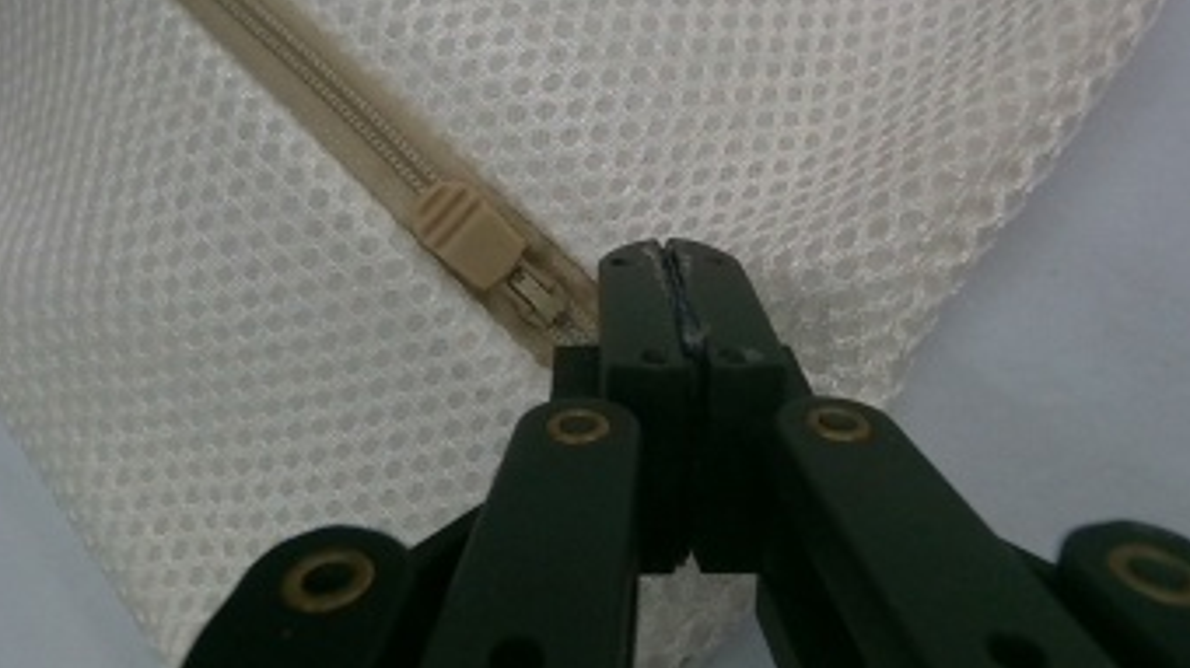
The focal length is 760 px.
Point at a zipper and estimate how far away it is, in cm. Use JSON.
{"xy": [502, 257], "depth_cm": 10.0}
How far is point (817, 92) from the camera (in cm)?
10.6
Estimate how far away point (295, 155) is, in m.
0.107
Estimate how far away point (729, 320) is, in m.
0.081
